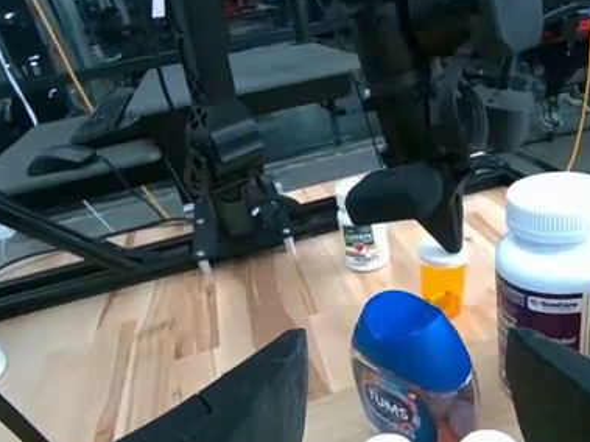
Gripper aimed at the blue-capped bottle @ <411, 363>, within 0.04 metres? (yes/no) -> No.
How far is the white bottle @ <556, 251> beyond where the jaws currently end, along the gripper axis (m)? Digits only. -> 0.134
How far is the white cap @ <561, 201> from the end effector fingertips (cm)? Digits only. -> 16.1
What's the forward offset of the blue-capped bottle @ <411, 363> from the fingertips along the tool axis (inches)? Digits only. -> 4.1
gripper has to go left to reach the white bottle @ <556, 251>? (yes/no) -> No.
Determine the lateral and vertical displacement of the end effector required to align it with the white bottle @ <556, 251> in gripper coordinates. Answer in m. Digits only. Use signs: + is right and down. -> (0.080, 0.024)
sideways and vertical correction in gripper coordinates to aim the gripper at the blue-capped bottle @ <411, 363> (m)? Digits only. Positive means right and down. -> (0.009, 0.068)
